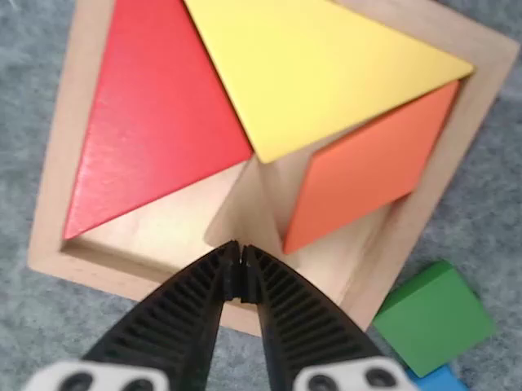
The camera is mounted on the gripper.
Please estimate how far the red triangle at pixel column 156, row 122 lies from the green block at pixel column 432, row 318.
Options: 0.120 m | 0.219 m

0.120 m

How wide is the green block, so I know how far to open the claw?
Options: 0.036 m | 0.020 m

0.036 m

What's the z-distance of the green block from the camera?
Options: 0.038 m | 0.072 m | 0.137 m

0.137 m

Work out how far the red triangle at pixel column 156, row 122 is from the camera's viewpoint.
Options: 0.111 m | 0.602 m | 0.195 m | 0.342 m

0.111 m

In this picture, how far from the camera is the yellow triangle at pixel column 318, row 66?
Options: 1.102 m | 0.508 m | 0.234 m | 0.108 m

0.108 m

